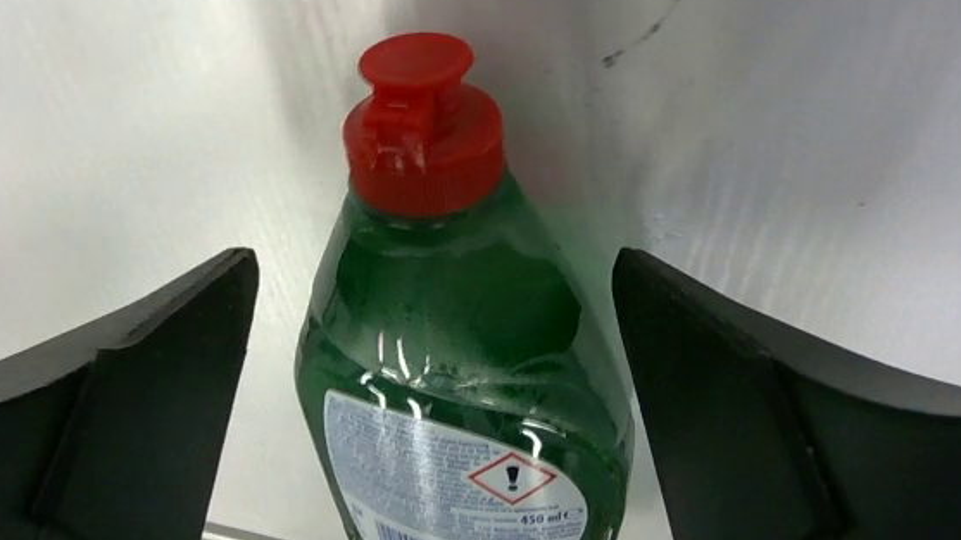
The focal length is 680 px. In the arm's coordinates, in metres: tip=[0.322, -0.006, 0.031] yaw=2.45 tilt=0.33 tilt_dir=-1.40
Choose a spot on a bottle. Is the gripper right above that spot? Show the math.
Bottle: pixel (461, 395)
Where the gripper would land: (432, 262)
Offset right in the image: about 0.014 m
Offset up in the image: about -0.001 m
Image right, in the arm's axes = (cos(yaw), sin(yaw)) = (cos(2.45), sin(2.45)) = (-0.770, 0.638)
Image up, in the arm's axes = (-sin(yaw), cos(yaw)) = (-0.638, -0.770)
Move = offset right * image right + offset up * image up = 0.014 * (-0.770, 0.638) + (-0.001) * (-0.638, -0.770) = (-0.010, 0.010) m
Goal = tip + move = (0.322, -0.006) + (-0.010, 0.010) = (0.312, 0.004) m
Distance to move = sqrt((-0.010)^2 + 0.010^2) = 0.014 m
Lined up (within 0.02 m)? 0.014 < 0.02, so yes
